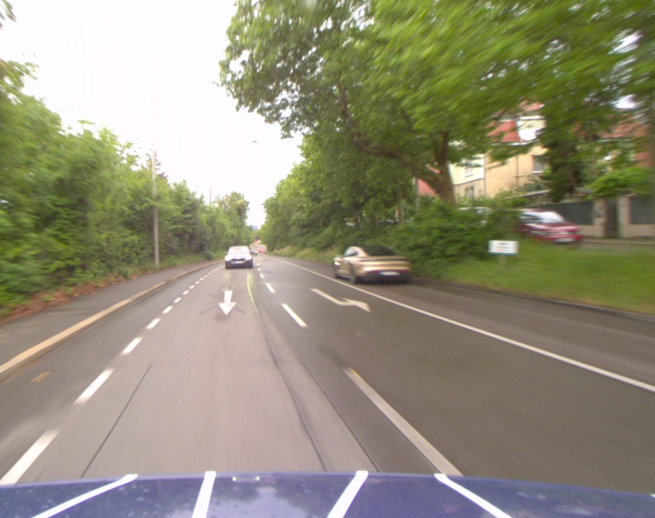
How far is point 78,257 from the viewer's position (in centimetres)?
1301

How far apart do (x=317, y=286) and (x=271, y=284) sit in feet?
5.87

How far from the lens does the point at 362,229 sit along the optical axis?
105ft

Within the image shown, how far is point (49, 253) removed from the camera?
1067 cm

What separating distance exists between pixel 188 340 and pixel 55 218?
8.34 meters

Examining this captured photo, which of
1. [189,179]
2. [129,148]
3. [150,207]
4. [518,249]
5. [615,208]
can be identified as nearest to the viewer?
[518,249]

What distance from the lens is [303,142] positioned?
1386 inches

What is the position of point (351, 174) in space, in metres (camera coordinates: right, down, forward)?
(1.14, -5.39, 29.90)

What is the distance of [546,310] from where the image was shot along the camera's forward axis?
11503 millimetres

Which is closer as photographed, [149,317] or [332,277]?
[149,317]

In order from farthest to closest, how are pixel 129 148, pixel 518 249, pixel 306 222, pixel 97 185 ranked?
pixel 306 222, pixel 129 148, pixel 518 249, pixel 97 185

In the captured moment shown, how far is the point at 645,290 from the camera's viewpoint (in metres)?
10.1

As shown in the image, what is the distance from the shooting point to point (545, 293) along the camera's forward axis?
1206cm

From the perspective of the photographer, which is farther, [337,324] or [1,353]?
[337,324]

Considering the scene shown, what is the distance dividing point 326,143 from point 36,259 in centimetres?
1420

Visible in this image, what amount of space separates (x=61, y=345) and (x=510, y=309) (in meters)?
9.62

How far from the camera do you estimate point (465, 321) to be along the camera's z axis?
9.92 meters

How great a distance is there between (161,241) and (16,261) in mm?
17754

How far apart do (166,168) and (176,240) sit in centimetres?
2514

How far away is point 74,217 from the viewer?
1251 centimetres

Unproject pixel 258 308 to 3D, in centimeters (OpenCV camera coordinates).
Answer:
(-184, 124, 1133)

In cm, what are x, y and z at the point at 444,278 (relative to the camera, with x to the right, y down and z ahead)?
(364, 64, 1677)

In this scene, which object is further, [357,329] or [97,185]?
[97,185]
